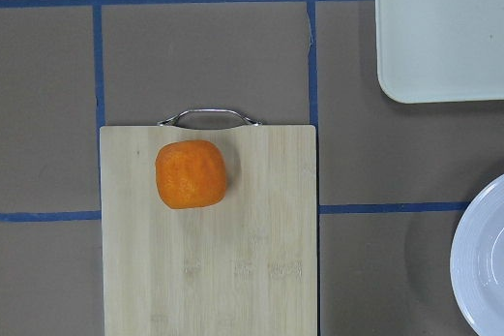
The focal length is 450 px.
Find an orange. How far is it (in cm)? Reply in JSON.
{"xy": [191, 174], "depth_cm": 43.2}
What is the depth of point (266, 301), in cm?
51.1
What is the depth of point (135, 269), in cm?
50.8
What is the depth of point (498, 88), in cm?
51.0
